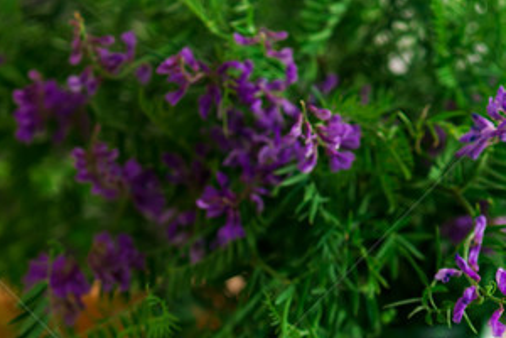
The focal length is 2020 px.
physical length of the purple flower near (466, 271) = 3.7 cm.
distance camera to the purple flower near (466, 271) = 66.0 cm.
